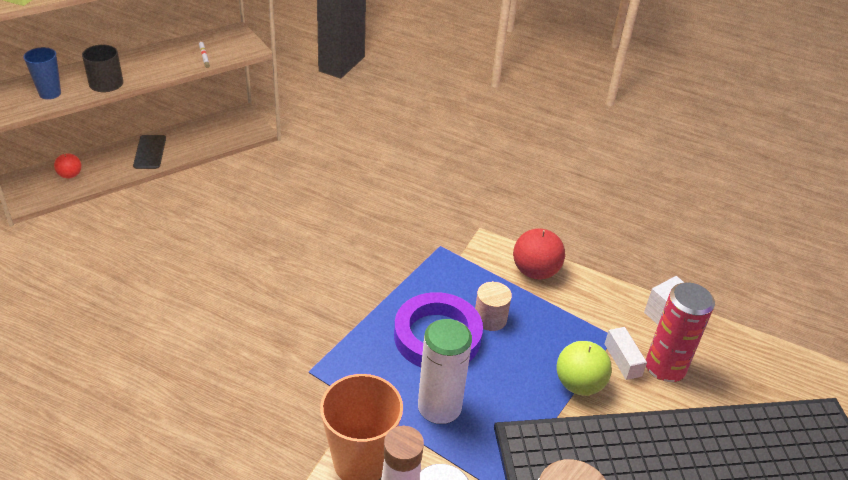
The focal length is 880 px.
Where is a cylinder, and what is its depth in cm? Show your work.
Location: (493, 305)
Endpoints: (488, 330), (496, 282)
Apparent size = sqrt((496 - 488)^2 + (330 - 282)^2) = 49 px
Physical size: about 6.4 cm
Depth = focal length * physical size / apparent size = 880 * 6.4 / 49 = 114.9 cm
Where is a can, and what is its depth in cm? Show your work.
Location: (679, 331)
Endpoints: (658, 324), (699, 340)
Apparent size = sqrt((699 - 658)^2 + (340 - 324)^2) = 44 px
Physical size: about 5.1 cm
Depth = focal length * physical size / apparent size = 880 * 5.1 / 44 = 102.0 cm
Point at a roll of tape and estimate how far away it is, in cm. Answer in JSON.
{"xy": [433, 307], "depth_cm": 115.8}
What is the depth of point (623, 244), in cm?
236.6
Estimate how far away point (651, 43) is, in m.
3.177
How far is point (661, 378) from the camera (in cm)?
110.5
